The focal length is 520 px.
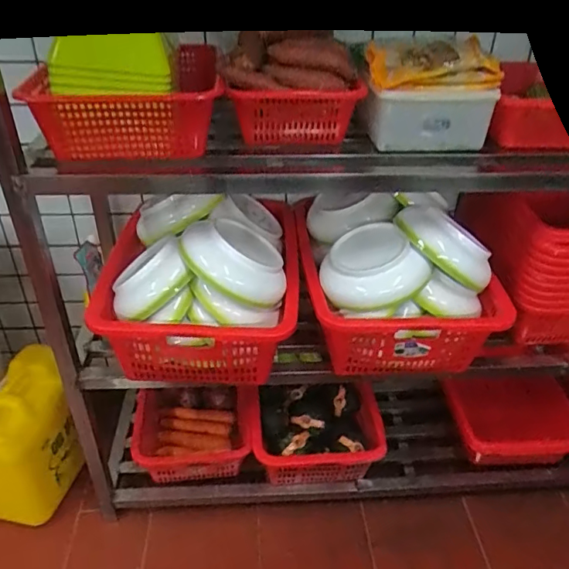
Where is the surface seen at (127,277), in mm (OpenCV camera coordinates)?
(-322, -14, 1063)

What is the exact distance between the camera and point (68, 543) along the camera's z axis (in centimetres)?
144.9

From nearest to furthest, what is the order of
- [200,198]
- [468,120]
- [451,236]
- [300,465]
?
1. [468,120]
2. [451,236]
3. [200,198]
4. [300,465]

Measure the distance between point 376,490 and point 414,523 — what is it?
132mm

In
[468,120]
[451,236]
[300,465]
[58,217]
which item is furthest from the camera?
[58,217]

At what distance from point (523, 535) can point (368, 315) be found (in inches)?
32.81

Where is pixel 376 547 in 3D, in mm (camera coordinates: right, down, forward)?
(253, 728, 1431)

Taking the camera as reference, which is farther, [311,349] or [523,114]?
[311,349]

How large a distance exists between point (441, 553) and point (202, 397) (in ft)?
2.656

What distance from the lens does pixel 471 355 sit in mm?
1112

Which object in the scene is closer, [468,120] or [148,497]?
[468,120]

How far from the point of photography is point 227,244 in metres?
1.006

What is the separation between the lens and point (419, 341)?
3.477 ft

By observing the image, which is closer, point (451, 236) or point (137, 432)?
point (451, 236)

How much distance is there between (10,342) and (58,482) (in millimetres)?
602

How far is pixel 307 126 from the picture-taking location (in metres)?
0.964

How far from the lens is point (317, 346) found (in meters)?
1.271

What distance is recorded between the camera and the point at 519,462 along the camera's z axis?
4.738 ft

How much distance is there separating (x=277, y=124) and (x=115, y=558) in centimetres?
125.1

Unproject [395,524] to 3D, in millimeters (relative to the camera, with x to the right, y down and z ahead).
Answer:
(312, 674, 1453)

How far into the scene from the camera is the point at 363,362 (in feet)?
3.609

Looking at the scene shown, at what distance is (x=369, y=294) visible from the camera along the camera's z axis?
1054mm

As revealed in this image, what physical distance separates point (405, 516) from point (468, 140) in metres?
1.047
